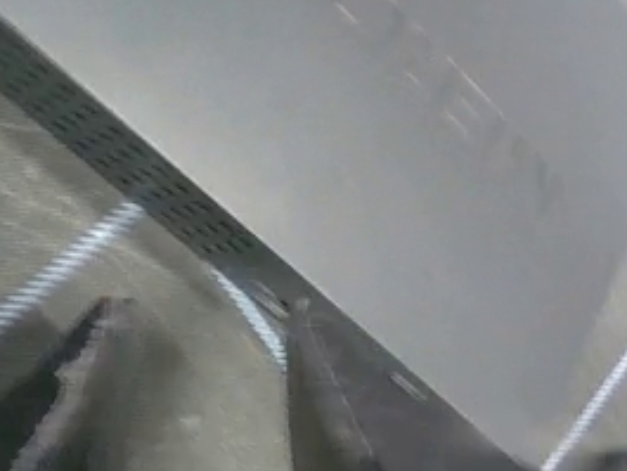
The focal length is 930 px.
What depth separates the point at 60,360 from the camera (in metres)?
0.12

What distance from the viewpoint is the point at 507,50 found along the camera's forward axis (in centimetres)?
19.0

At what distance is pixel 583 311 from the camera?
0.20 meters

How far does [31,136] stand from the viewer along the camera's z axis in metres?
0.16

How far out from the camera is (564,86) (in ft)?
0.65

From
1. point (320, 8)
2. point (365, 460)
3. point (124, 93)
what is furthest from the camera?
point (320, 8)

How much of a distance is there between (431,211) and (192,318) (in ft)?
0.16

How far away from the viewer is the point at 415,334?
17.3cm

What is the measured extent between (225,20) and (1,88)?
0.04 m

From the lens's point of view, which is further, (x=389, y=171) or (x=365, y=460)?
(x=389, y=171)

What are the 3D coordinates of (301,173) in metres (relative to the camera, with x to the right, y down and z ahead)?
(-0.002, -0.011, 0.162)

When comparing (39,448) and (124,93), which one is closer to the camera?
(39,448)

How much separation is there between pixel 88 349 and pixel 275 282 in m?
0.05

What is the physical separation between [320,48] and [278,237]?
0.04 metres

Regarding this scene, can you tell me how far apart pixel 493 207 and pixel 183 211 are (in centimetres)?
6.2

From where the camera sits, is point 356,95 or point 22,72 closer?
point 22,72

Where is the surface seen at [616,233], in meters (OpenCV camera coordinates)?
(0.063, -0.001, 0.202)

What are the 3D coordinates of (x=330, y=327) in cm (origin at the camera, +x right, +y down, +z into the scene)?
(0.2, 1.4, 13.9)

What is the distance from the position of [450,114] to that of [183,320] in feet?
0.21

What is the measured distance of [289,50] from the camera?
16.3 cm

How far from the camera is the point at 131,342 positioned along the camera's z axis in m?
0.16

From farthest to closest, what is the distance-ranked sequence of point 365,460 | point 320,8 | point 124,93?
point 320,8, point 124,93, point 365,460

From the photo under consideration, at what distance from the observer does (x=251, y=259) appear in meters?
0.17
